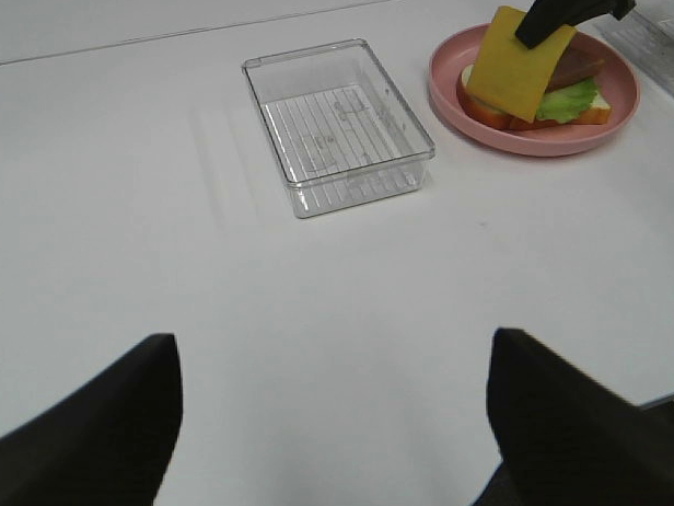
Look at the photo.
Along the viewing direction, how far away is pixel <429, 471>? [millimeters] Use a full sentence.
The z-distance from the camera to pixel <429, 471> is 344 mm.

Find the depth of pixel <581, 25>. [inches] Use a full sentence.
Seen from the camera, pixel <581, 25> lies at a depth of 26.1 in.

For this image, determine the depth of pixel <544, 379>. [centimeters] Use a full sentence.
The estimated depth of pixel <544, 379> from the camera is 9.6 cm.

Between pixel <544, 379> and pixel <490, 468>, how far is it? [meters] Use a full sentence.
The distance separating pixel <490, 468> and pixel <544, 379> is roughly 0.281 m.

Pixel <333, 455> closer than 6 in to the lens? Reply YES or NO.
NO

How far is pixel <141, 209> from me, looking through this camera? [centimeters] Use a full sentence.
The estimated depth of pixel <141, 209> from the camera is 47.9 cm.

